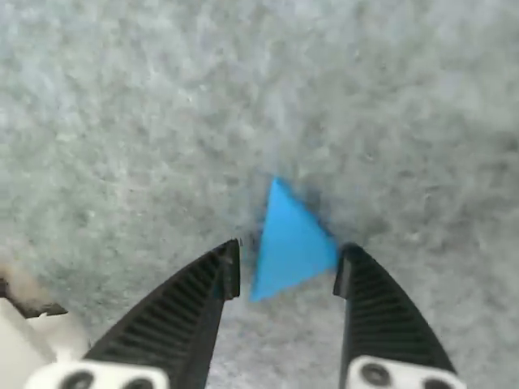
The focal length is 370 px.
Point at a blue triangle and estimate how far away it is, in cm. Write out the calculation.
Position in the image: (298, 250)
Edge pixels: (261, 239), (336, 253)
Apparent size = sqrt((336 - 261)^2 + (253 - 239)^2) = 76 px
Real size ≈ 2.7 cm
Depth = focal length * real size / apparent size = 370 * 2.7 / 76 = 13.1 cm
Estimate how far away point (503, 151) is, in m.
0.11
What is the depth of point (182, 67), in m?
0.11
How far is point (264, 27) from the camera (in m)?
0.10
